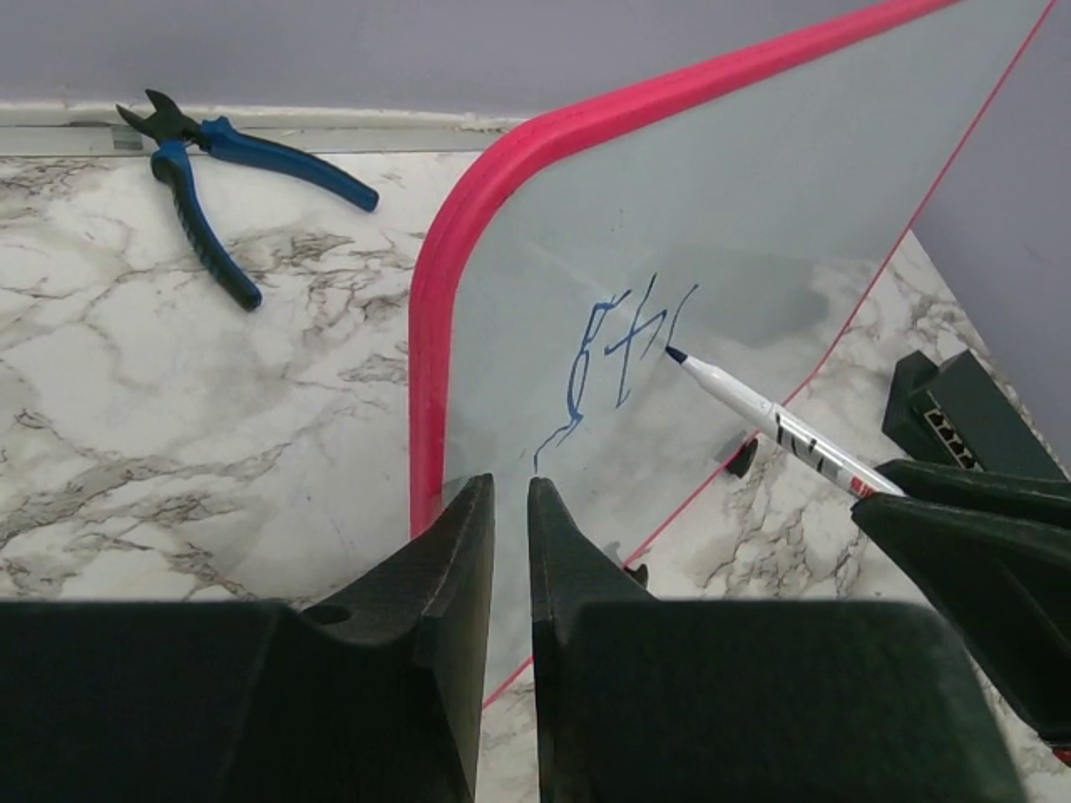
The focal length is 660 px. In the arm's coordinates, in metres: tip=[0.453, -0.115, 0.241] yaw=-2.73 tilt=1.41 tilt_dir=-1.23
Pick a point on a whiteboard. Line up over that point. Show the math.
Whiteboard: pixel (715, 208)
Going straight down, the gripper lands at: (344, 649)
Gap right in the image ≈ 0.035 m
Gap up in the image ≈ 0.065 m
Image right, in the arm's axes = (cos(yaw), sin(yaw)) = (cos(-2.73), sin(-2.73)) = (-0.916, -0.400)
Image up, in the arm's axes = (-sin(yaw), cos(yaw)) = (0.400, -0.916)
Move = gap right × image right + gap up × image up = 0.035 × (-0.916, -0.400) + 0.065 × (0.400, -0.916) = (-0.006, -0.074) m
Target = tip + move = (0.453, -0.115) + (-0.006, -0.074) = (0.447, -0.189) m
Distance to move = √((-0.006)² + (-0.074)²) = 0.074 m
Lined up already (within 0.02 m)? 0.074 ≥ 0.02, so no
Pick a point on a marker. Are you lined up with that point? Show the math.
Marker: pixel (775, 422)
Going straight down, the gripper lands at: (344, 649)
Gap right in the image ≈ 0.085 m
Gap up in the image ≈ 0.038 m
Image right, in the arm's axes = (cos(yaw), sin(yaw)) = (cos(-2.73), sin(-2.73)) = (-0.916, -0.400)
Image up, in the arm's axes = (-sin(yaw), cos(yaw)) = (0.400, -0.916)
Move = gap right × image right + gap up × image up = 0.085 × (-0.916, -0.400) + 0.038 × (0.400, -0.916) = (-0.063, -0.069) m
Target = tip + move = (0.453, -0.115) + (-0.063, -0.069) = (0.390, -0.184) m
Distance to move = √((-0.063)² + (-0.069)²) = 0.093 m
Lined up (within 0.02 m)? 0.093 ≥ 0.02, so no
